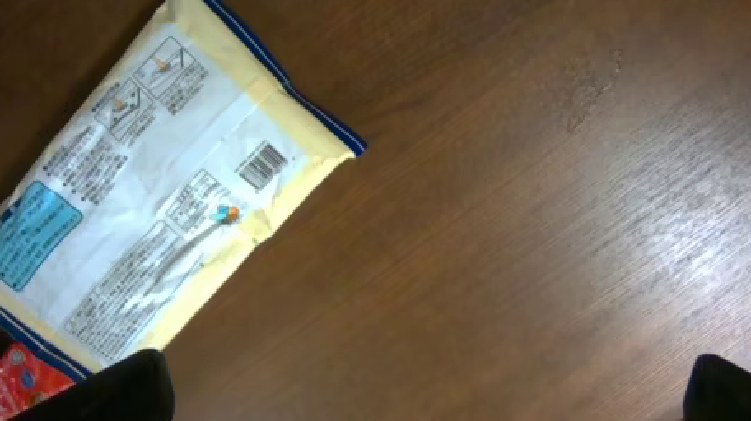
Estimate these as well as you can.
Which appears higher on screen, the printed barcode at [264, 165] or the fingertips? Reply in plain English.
In the image, the printed barcode at [264, 165] appears higher than the fingertips.
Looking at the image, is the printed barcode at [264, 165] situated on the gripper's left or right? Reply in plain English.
Left, as far as I can tell.
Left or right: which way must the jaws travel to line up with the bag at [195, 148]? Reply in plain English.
Left, judging by the image.
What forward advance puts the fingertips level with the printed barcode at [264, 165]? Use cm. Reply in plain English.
About 20.7 cm.
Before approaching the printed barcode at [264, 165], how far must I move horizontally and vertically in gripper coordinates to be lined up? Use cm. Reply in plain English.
It's 9.3 cm left and 4.4 cm down in the gripper's frame.
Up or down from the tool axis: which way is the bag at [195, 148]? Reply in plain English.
In the gripper frame, the vertical direction toward the bag at [195, 148] is down.
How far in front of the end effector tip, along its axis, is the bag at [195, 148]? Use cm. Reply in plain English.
Looks like 20.7 cm.
